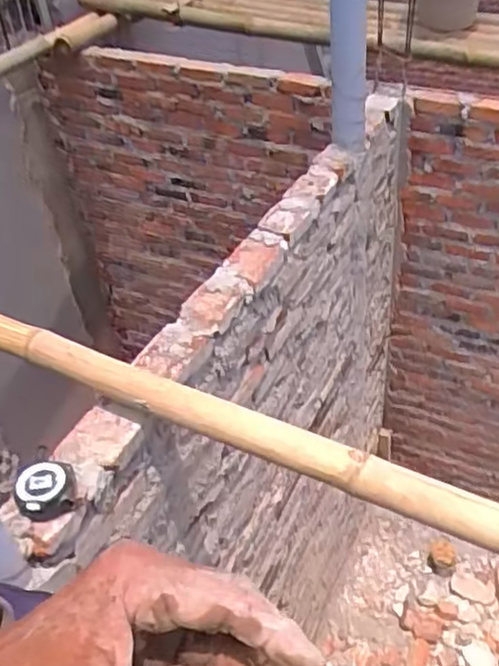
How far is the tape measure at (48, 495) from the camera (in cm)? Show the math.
Edges: (13, 491), (76, 491)
Physical span ~ 8.8 cm
Apparent span = 76 - 13 = 63 px
Focal length ~ 660 px
Distance from the camera = focal length * physical span / apparent span = 660 * 8.8 / 63 = 92.2 cm
